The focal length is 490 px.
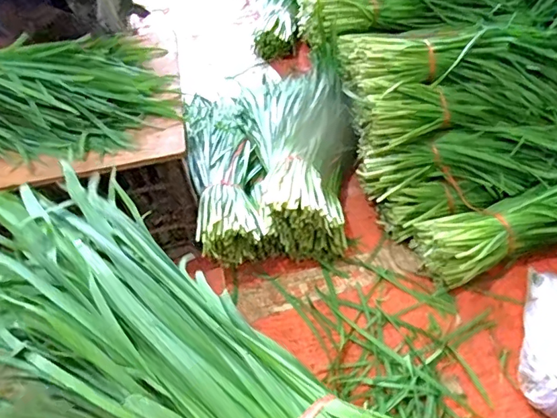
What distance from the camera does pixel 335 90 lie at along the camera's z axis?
1012mm

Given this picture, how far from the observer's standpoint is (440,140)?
899 mm

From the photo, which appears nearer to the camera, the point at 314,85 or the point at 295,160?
the point at 295,160

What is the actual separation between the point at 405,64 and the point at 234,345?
0.732m

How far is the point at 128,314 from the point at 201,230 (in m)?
0.493

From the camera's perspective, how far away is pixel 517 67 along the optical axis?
3.037 ft

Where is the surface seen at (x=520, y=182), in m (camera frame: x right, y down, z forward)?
(0.436, -0.048, 0.890)

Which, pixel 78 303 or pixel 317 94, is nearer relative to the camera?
pixel 78 303

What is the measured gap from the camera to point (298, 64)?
1.228 m

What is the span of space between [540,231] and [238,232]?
50.2 centimetres

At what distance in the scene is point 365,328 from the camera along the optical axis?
0.823 meters

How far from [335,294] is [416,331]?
0.486ft

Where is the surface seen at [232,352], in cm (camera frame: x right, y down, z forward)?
(-2.8, 8.8, 30.3)

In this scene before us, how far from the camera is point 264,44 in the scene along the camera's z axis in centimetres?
125.9

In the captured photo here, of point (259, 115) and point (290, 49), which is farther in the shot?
point (290, 49)

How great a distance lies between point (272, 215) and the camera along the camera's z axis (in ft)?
2.654

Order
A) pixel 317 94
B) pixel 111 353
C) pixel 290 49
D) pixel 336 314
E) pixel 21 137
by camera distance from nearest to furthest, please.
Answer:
pixel 111 353
pixel 21 137
pixel 336 314
pixel 317 94
pixel 290 49

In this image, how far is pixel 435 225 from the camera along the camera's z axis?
0.863m

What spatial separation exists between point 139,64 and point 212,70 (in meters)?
0.495

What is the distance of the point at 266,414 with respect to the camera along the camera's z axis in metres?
0.283

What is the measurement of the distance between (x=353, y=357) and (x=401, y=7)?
68.4 cm

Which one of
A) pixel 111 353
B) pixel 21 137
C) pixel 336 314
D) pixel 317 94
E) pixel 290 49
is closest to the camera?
pixel 111 353

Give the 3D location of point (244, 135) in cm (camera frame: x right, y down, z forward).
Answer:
(-6.9, -15.1, 101.5)
